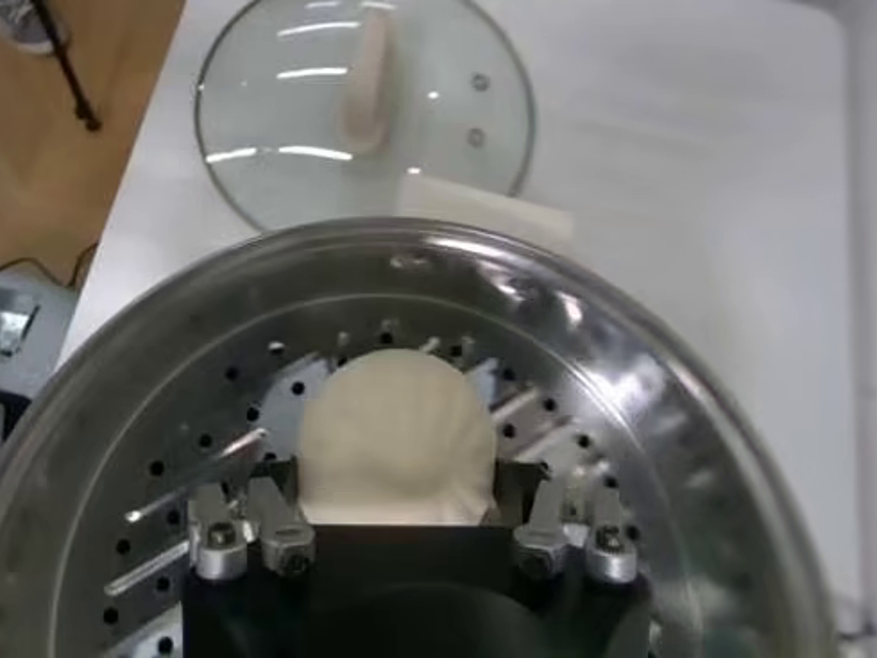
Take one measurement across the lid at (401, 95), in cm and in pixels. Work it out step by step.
Real span ~ 29.2 cm
Opposite edges: (192, 125), (528, 77)
Span in the image = sqrt((528 - 192)**2 + (125 - 77)**2) = 339 px
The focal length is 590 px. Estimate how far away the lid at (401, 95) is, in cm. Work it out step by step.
Depth = focal length * real span / span in the image = 590 * 29.2 / 339 = 50.8 cm
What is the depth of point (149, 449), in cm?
26.8
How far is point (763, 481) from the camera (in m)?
0.204
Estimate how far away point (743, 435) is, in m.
0.209
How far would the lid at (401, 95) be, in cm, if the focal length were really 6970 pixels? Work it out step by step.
Depth = focal length * real span / span in the image = 6970 * 29.2 / 339 = 600.4 cm
